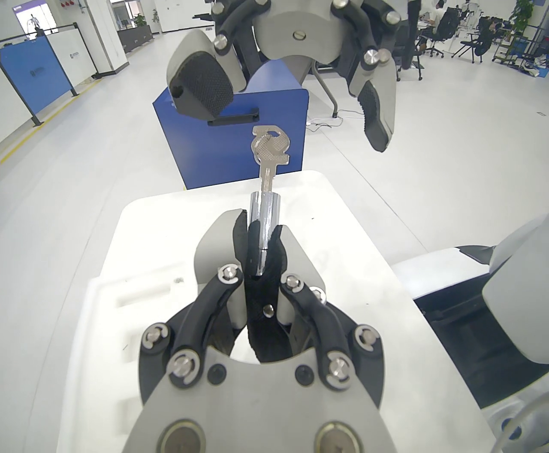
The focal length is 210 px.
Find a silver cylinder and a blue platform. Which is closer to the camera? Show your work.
Silver cylinder: at (263, 203), depth ≈ 12.2 cm
Blue platform: at (208, 155), depth ≈ 62.5 cm
Depths: 12.2 < 62.5
Answer: silver cylinder
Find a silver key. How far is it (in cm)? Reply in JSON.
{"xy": [269, 150], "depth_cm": 13.0}
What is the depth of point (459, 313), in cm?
60.2
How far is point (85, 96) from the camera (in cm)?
349.4
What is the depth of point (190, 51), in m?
0.114
